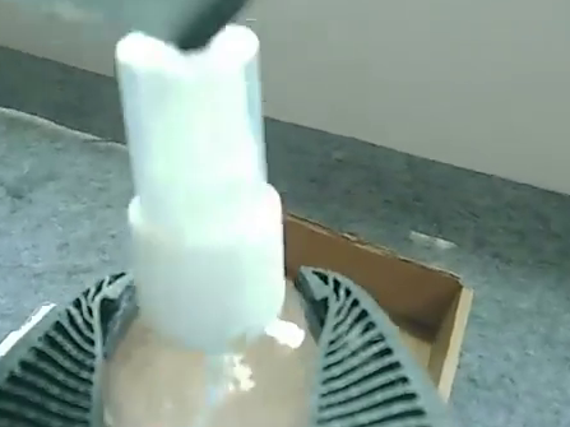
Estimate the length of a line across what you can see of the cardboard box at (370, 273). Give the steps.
Real span ≈ 10.9 cm
Edges: (303, 218), (460, 346)
Apparent span = sqrt((460 - 303)^2 + (346 - 218)^2) = 203 px
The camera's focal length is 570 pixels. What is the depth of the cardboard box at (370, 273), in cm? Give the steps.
Distance = focal length * real span / apparent span = 570 * 10.9 / 203 = 30.6 cm
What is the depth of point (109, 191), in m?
0.414
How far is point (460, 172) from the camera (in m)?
0.461
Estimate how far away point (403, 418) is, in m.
0.081
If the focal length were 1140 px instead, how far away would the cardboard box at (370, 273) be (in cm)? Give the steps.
Distance = focal length * real span / apparent span = 1140 * 10.9 / 203 = 61.2 cm
